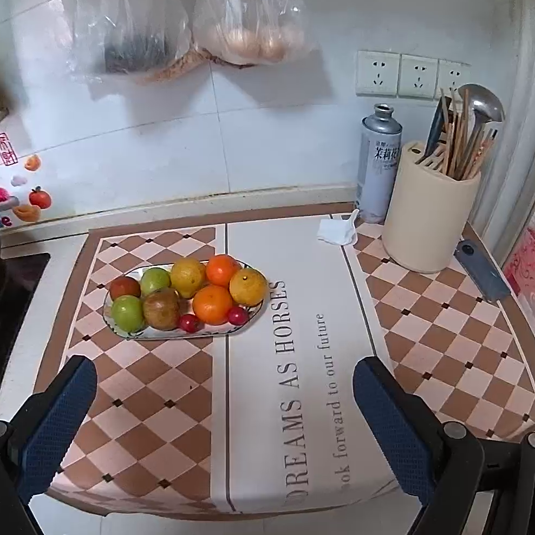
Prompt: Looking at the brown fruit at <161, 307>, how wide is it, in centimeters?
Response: About 5.7 cm.

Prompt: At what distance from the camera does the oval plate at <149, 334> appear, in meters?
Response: Depth: 0.520 m.

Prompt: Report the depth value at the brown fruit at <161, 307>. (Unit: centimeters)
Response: Its depth is about 49.2 cm.

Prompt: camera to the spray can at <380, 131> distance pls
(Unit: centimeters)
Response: About 51.0 cm.

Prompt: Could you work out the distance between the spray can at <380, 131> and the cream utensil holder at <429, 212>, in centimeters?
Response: Somewhere around 16.8 cm.

